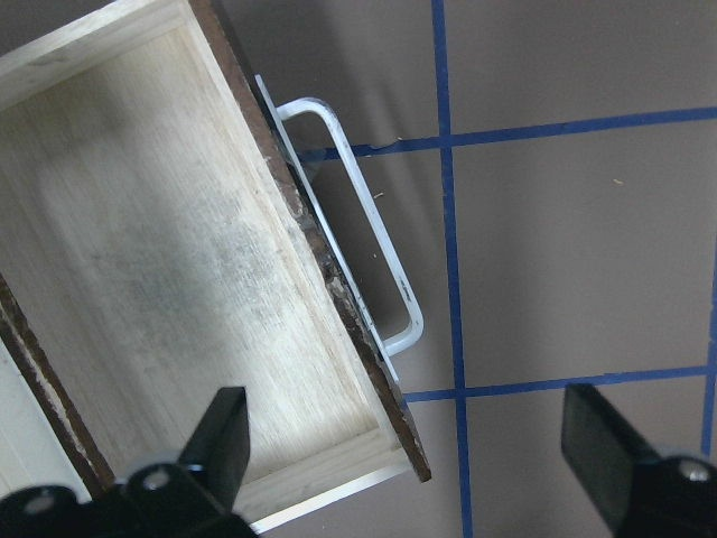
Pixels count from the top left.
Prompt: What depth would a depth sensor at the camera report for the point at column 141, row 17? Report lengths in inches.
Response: About 10.8 in

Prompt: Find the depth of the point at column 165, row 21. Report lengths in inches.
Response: About 11.5 in

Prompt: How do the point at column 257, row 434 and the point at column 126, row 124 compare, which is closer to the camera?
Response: The point at column 126, row 124

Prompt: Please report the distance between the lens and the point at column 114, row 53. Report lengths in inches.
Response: About 12.1 in

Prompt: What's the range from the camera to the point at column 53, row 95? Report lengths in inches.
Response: About 12.5 in

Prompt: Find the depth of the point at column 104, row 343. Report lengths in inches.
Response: About 13.9 in

